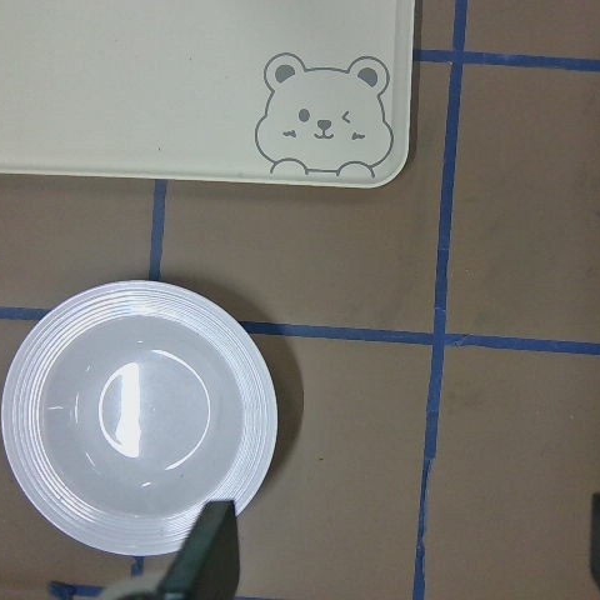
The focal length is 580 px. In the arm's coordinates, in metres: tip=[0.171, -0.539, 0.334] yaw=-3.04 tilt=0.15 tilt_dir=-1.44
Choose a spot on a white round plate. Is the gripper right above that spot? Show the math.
White round plate: at (138, 406)
Where the gripper would land: (385, 383)
Offset right in the image ~ -0.211 m
Offset up in the image ~ -0.015 m
Image right, in the arm's axes = (cos(yaw), sin(yaw)) = (cos(-3.04), sin(-3.04)) = (-0.995, -0.101)
Image up, in the arm's axes = (-sin(yaw), cos(yaw)) = (0.101, -0.995)
Move = offset right * image right + offset up * image up = -0.211 * (-0.995, -0.101) + (-0.015) * (0.101, -0.995) = (0.208, 0.036) m
Goal = tip + move = (0.171, -0.539) + (0.208, 0.036) = (0.379, -0.503) m
Distance to move = sqrt(0.208**2 + 0.036**2) = 0.211 m
Lined up (within 0.02 m)? 0.211 >= 0.02, so no
